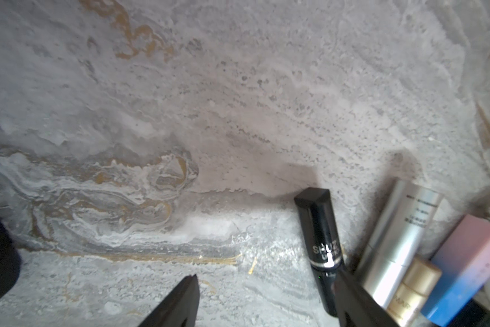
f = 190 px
end effector tip to the black lipstick seen at (320, 235) distance: 4 cm.
